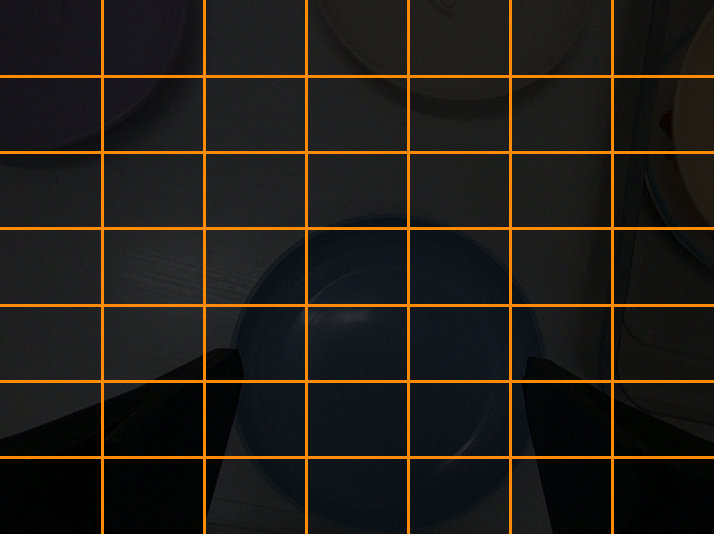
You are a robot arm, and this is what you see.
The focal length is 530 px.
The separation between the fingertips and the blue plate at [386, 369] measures 200 mm.
